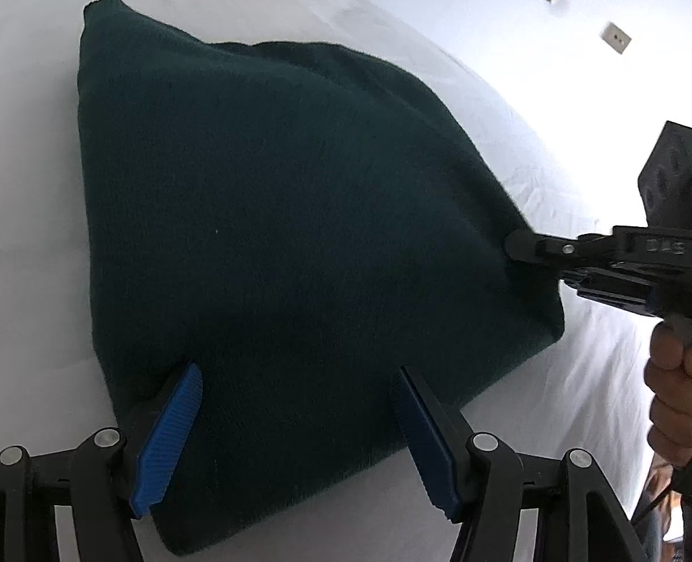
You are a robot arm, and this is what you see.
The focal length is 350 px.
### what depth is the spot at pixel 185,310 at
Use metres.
Estimated at 0.119m.

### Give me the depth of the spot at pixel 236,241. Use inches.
About 5.4in.

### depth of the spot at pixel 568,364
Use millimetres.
Around 237mm.

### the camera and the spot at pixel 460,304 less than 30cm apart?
Yes.

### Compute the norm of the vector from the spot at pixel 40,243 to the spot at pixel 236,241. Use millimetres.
Roughly 95mm in a straight line.

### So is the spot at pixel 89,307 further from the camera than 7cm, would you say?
Yes.

